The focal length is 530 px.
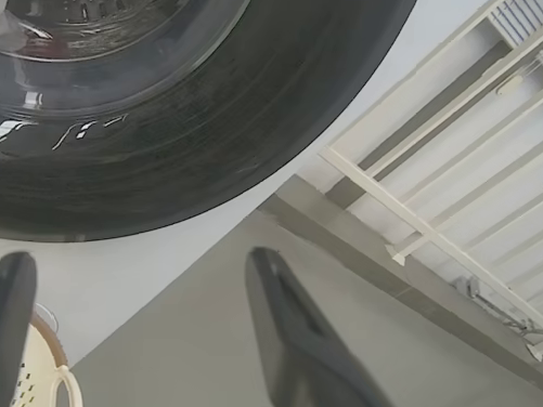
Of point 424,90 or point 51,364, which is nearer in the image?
point 51,364

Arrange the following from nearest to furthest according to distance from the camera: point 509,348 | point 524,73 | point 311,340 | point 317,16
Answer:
1. point 311,340
2. point 317,16
3. point 524,73
4. point 509,348

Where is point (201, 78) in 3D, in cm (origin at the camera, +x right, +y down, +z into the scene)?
(-5.2, -9.3, 39.4)

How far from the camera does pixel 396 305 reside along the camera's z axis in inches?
75.89

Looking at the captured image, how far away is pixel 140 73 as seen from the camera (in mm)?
416

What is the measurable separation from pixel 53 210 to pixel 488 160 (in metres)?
1.66

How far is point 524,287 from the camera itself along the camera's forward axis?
89.66 inches

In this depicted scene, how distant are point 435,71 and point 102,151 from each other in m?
1.42

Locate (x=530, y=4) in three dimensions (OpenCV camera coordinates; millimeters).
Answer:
(637, -500, 1509)

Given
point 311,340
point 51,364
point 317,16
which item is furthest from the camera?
point 51,364

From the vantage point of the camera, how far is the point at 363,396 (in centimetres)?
7.2

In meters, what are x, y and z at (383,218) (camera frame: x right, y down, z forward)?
(0.379, 0.056, 2.002)

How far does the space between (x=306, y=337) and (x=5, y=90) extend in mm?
390

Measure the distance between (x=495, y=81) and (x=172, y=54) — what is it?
1.43m

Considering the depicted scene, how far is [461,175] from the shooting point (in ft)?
6.11

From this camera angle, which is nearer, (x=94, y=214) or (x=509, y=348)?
(x=94, y=214)

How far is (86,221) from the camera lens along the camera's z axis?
411 millimetres

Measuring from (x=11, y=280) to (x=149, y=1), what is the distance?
0.39 meters

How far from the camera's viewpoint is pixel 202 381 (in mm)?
896

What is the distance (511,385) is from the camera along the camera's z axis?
7.520ft

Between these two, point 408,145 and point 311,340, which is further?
point 408,145

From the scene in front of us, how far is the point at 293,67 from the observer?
1.270ft

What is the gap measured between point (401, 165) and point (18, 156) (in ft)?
5.18
